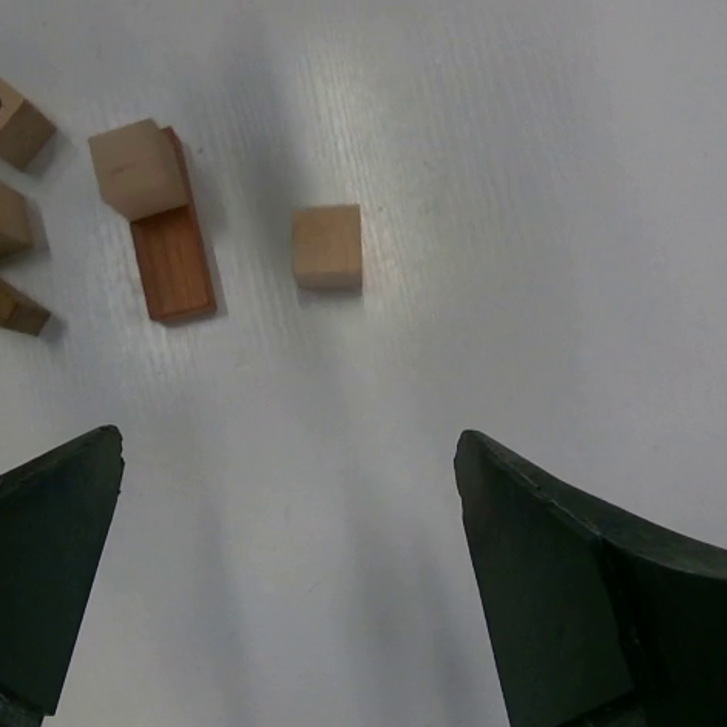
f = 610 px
### Suppose a half-photo thumbnail must include the dark brown block located at [175, 270]. Which half, right or left, should it show?
A) left
B) right
A

### Which direction, left or right, would you tug the dark brown block located at [175, 270] to get it farther from the middle of the image?
A) left
B) right
A

